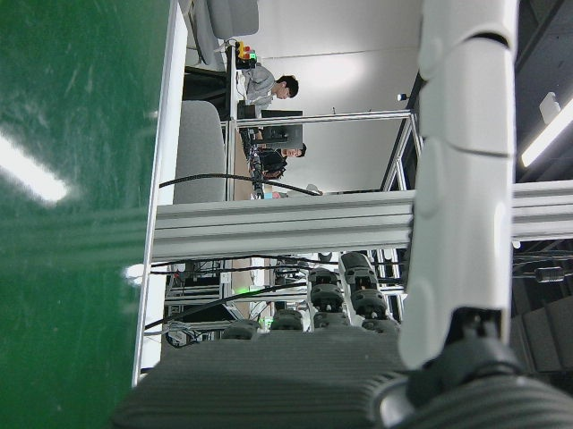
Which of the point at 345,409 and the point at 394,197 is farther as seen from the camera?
the point at 394,197

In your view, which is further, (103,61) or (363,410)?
(103,61)

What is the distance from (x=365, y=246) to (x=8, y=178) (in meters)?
0.381

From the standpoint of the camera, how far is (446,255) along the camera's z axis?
0.064m

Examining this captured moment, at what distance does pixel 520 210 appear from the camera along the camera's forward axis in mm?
491

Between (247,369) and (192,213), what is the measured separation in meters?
0.420

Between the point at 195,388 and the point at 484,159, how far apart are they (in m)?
0.062

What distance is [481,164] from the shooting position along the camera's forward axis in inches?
2.56

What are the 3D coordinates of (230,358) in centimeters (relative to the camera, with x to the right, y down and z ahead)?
(-1.1, 2.8, 8.1)

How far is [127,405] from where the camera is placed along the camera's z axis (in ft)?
0.228

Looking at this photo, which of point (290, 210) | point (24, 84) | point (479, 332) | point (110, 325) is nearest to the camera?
point (479, 332)

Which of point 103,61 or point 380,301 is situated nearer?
point 380,301

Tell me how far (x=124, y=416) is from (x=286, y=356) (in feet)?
0.100

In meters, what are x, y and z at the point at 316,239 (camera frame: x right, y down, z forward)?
(0.034, 0.025, 0.483)

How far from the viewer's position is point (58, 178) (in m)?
0.223

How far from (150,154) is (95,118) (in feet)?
0.322

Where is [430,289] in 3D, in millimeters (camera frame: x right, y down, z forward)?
(23, 11, 66)

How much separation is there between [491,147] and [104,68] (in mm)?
285

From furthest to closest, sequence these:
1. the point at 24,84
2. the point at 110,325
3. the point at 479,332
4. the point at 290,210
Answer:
the point at 290,210, the point at 110,325, the point at 24,84, the point at 479,332

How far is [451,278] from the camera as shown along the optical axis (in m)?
0.063

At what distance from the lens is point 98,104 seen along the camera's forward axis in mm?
272

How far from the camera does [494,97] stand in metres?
0.067

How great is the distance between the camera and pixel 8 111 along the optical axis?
189mm
